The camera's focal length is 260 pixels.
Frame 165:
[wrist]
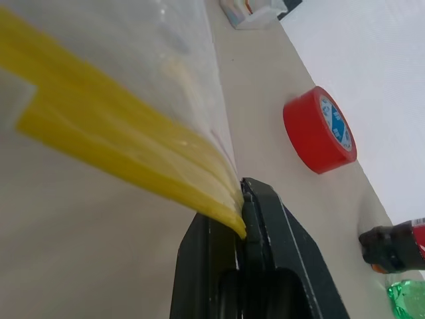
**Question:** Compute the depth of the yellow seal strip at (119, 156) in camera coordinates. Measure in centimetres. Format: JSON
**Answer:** {"estimate_cm": 8}

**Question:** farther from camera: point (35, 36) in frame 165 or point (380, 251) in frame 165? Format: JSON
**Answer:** {"estimate": "point (380, 251) in frame 165"}

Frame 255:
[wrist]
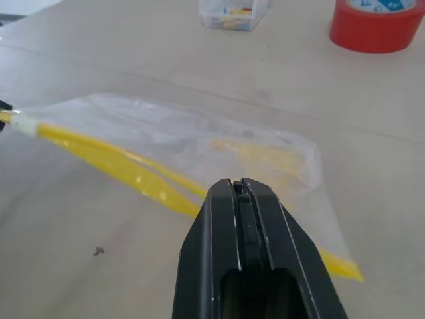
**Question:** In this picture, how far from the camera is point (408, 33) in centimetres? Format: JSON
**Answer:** {"estimate_cm": 34}

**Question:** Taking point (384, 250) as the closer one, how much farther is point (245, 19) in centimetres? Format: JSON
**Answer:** {"estimate_cm": 26}

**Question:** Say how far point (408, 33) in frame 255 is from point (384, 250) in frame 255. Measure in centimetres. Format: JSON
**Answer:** {"estimate_cm": 32}

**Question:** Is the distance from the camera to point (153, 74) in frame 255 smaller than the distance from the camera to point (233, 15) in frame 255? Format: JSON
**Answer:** {"estimate": true}

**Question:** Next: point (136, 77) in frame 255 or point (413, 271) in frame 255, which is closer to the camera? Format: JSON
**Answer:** {"estimate": "point (413, 271) in frame 255"}

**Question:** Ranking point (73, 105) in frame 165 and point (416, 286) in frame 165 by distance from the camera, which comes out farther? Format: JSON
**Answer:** {"estimate": "point (416, 286) in frame 165"}

